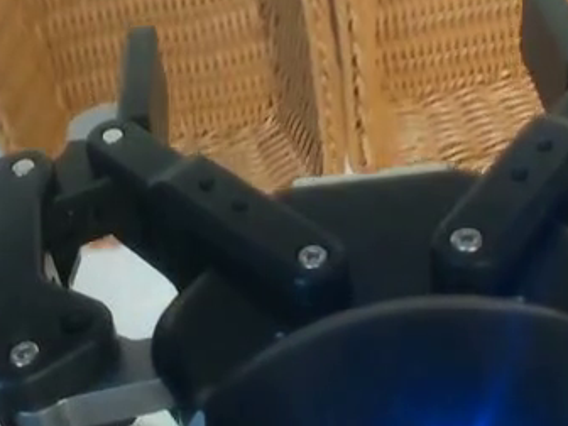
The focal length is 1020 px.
Which would the camera see as farther away: the spot at pixel (376,100) or the spot at pixel (100,279)? Tell me briefly.
Answer:
Probably the spot at pixel (100,279).
How far back from the lens is the spot at pixel (252,0)? Tell me briefly.
Answer:
About 59.5 centimetres from the camera.
How much is the distance from the spot at pixel (376,100) to the spot at pixel (252,0)? Tell me briefly.
Answer:
I'd say 9.3 centimetres.
Is the spot at pixel (416,68) more distant from the camera than 30 centimetres?
Answer:
yes
How far is the spot at pixel (416,68) to the spot at pixel (180,87)? Tell me briefly.
Answer:
About 14.8 centimetres, straight-line.
